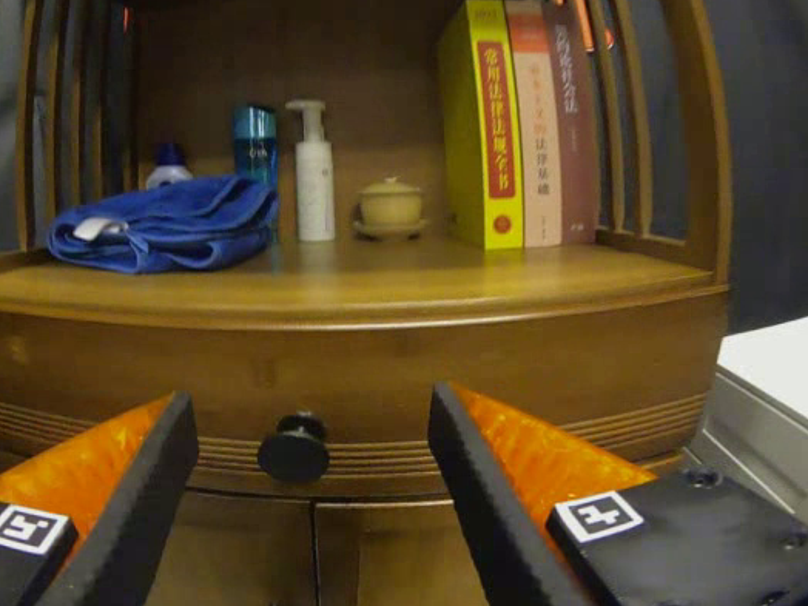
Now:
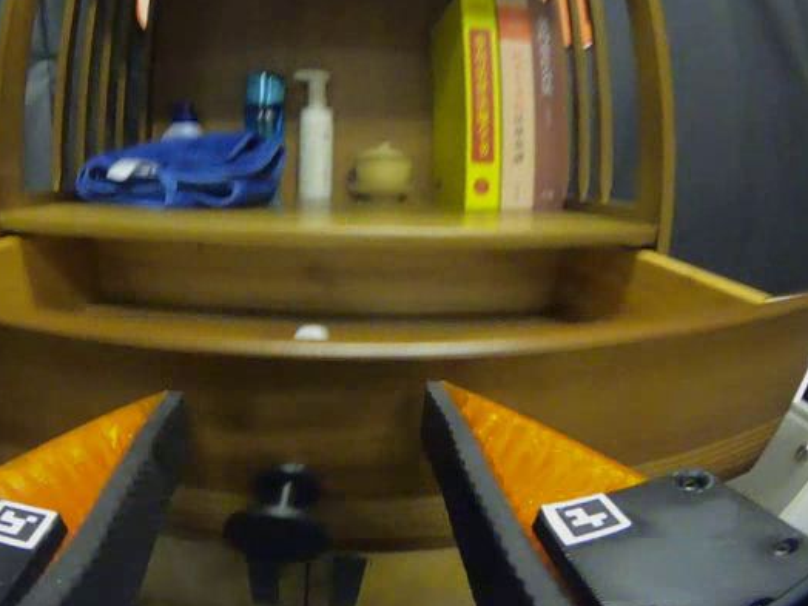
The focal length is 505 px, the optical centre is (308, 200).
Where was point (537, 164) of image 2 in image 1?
[564, 194]
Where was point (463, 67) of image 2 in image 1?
[474, 86]
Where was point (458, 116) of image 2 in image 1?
[472, 143]
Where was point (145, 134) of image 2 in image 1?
[129, 180]
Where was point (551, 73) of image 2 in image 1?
[574, 87]
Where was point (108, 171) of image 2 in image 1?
[76, 230]
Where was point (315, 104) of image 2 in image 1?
[311, 136]
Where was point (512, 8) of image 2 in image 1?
[525, 15]
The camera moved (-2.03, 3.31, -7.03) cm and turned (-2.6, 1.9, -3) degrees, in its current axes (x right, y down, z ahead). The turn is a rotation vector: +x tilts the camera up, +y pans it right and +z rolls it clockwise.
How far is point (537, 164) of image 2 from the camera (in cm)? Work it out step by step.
In image 1: (564, 194)
Lens distortion: too large to triangulate
Depth by eye ≈ 53.4 cm
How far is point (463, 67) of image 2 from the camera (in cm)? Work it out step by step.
In image 1: (474, 86)
Lens distortion: too large to triangulate
Depth by eye ≈ 54.9 cm
